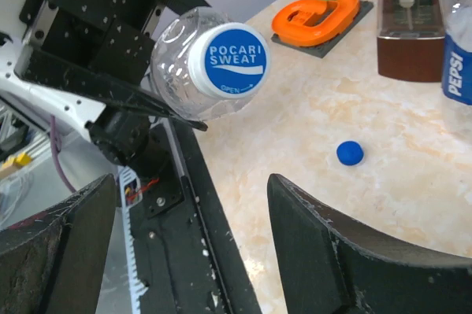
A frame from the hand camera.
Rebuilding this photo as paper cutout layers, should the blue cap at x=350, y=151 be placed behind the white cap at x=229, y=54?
yes
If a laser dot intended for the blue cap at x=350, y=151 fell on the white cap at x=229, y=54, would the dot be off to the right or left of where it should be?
left
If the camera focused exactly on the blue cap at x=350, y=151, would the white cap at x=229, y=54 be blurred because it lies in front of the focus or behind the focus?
in front of the focus
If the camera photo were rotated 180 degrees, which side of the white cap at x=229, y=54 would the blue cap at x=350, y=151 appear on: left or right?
left
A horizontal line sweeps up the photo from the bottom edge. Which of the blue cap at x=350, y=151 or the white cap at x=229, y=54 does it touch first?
the blue cap
